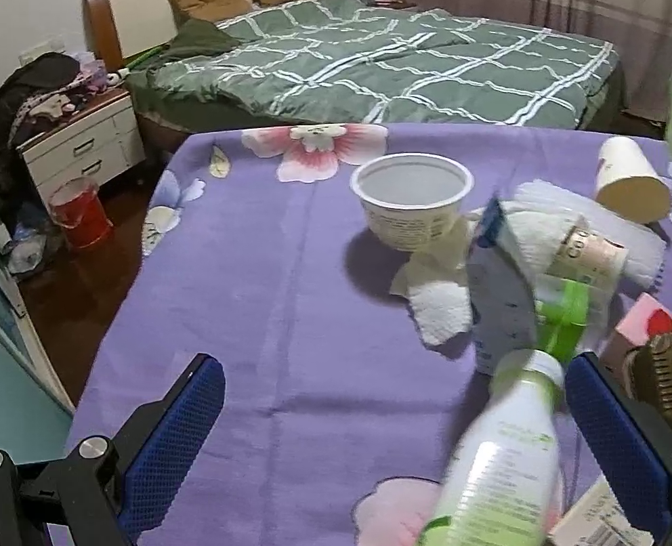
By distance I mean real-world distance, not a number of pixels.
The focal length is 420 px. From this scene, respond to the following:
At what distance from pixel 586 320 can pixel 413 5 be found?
138.03 inches

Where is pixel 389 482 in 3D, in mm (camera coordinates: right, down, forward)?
(25, 112, 202)

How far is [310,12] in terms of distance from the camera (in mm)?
2059

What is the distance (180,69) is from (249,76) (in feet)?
1.485

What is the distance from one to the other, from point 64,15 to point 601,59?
259.4 cm

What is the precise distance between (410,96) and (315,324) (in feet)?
2.861

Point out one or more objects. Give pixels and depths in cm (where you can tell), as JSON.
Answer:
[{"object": "purple flowered tablecloth", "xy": [271, 314], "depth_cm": 29.5}, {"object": "white tub", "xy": [413, 199]}, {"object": "tipped paper cup", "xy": [630, 189], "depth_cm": 30.9}, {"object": "small carton", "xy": [596, 544], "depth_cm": 13.1}]

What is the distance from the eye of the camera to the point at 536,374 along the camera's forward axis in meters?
0.194

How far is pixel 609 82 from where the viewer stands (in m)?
1.310

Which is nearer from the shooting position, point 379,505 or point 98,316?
point 379,505

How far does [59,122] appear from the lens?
56.49 inches

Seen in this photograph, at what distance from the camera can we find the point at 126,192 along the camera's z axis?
189.4 cm

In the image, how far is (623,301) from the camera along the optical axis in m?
0.266

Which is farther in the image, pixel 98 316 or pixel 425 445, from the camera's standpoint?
pixel 98 316

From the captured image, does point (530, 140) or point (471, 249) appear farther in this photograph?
point (530, 140)

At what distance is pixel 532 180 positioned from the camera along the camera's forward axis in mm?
391

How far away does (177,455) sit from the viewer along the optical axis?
8.6 cm

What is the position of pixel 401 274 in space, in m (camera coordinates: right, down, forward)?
(0.048, 0.001, 0.305)
